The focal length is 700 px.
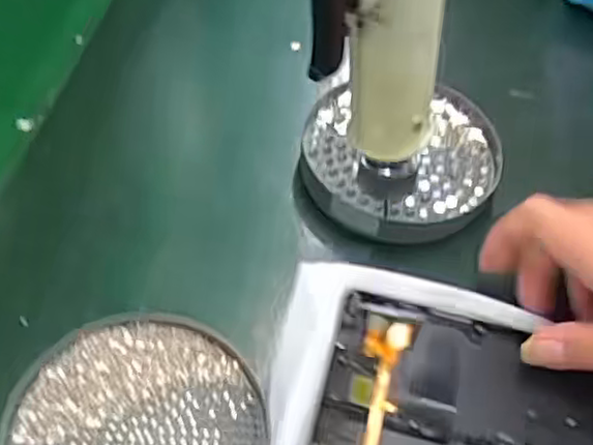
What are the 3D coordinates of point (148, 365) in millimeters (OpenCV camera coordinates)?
(-70, 68, 326)

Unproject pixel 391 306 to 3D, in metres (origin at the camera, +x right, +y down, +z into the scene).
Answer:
(0.049, 0.044, 0.359)

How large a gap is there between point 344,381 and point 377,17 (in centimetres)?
17.4

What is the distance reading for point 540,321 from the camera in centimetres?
35.7

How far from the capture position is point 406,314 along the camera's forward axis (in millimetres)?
358

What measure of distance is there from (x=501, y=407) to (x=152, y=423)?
0.165 m

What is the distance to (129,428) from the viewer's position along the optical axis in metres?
0.310

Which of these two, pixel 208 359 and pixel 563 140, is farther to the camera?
pixel 563 140

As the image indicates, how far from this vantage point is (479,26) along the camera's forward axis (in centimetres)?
51.8

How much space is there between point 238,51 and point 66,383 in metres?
0.298

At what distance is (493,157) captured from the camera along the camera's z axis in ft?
1.392

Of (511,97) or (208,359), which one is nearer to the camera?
(208,359)

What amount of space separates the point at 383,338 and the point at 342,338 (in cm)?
2.1

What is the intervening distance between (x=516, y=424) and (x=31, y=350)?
0.783 feet

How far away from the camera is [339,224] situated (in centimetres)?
39.8

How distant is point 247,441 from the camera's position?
1.022 ft

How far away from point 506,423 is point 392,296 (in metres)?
0.084

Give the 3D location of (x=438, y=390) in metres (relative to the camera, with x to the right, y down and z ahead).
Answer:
(0.069, 0.082, 0.338)

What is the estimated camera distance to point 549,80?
490 millimetres

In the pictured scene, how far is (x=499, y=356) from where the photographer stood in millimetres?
351
